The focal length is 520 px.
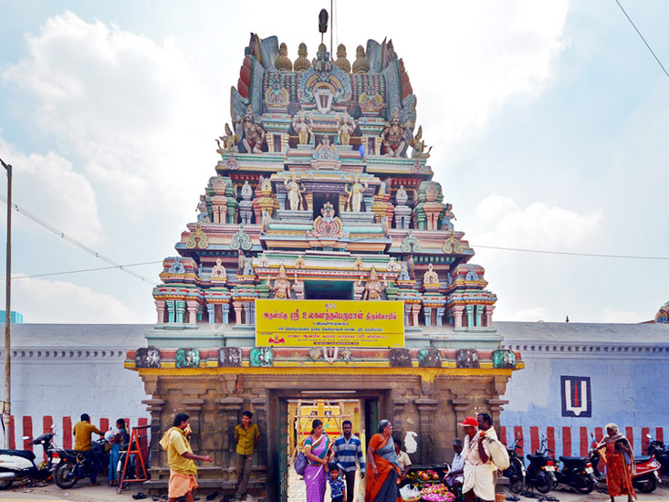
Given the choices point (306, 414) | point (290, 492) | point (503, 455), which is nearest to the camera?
point (503, 455)

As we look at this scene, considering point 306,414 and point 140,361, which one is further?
point 306,414

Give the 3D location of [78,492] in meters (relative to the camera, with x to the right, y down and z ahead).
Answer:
(-5.26, 4.97, 10.69)

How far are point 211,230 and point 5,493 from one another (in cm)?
709

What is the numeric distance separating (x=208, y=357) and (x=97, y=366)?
21.2ft

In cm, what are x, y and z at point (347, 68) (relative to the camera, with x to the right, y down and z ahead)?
(46, -657, 1873)

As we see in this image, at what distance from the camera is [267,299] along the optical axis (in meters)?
11.3

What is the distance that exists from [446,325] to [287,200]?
532cm

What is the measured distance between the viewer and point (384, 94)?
1723 cm

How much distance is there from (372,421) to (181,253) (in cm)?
638

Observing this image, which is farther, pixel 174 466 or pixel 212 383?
pixel 212 383

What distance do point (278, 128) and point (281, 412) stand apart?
8296mm

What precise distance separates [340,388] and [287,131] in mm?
8145

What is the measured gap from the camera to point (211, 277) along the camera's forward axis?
39.9ft

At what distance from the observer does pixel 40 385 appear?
15063 millimetres

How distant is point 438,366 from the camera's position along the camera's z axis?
11.0m

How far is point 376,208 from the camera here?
47.0ft

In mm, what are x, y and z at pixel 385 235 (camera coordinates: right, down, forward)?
(1311, -387, 13311)

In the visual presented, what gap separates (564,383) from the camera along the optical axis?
16.1 meters

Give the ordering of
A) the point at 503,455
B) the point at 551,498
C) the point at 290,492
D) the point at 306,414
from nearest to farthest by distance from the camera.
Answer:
1. the point at 503,455
2. the point at 551,498
3. the point at 290,492
4. the point at 306,414

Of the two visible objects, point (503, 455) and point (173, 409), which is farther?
point (173, 409)

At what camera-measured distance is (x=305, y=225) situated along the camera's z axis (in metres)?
13.0

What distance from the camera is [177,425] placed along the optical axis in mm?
7244
